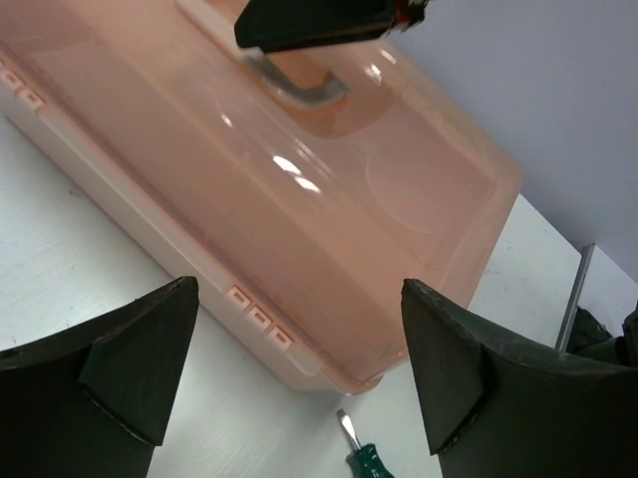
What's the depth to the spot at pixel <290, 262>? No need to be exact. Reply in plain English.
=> 23cm.
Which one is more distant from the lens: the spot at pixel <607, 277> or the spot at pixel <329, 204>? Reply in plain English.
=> The spot at pixel <607, 277>, I'd say.
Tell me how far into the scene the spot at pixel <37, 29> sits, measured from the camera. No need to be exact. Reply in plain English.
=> I'd estimate 25cm.
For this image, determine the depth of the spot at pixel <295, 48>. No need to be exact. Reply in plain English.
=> 21cm from the camera.
